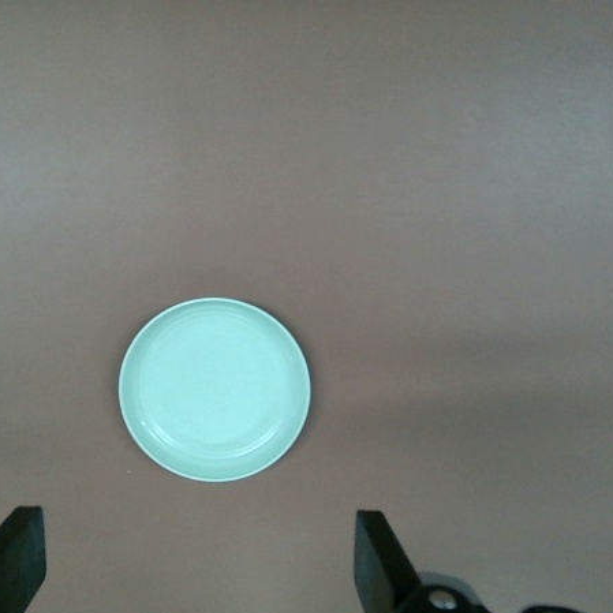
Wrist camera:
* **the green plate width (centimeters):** 19.9
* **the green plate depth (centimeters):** 57.0
